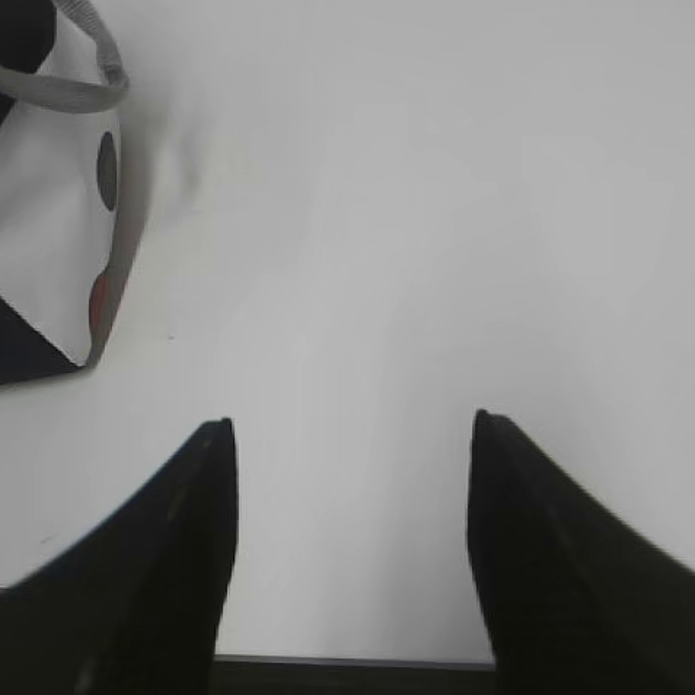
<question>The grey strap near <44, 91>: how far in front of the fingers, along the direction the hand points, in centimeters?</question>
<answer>25.5 cm.</answer>
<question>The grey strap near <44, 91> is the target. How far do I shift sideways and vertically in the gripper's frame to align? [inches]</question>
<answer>The gripper should go 5.4 in left and 1.2 in up.</answer>
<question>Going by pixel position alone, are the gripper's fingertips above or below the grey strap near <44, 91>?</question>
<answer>In the image, the gripper's fingertips are below the grey strap near <44, 91>.</answer>
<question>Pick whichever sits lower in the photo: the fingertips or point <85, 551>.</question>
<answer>Point <85, 551> is lower in the photo.</answer>
